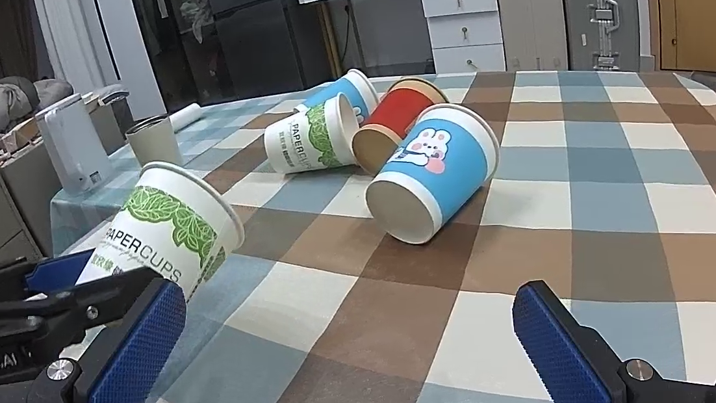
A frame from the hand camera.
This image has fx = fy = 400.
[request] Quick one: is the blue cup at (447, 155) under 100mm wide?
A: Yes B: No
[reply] A
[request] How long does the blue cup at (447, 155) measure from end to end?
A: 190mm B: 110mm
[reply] B
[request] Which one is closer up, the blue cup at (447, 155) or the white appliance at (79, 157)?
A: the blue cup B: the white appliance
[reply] A
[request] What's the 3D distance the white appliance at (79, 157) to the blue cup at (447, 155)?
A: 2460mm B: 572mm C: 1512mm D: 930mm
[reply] D
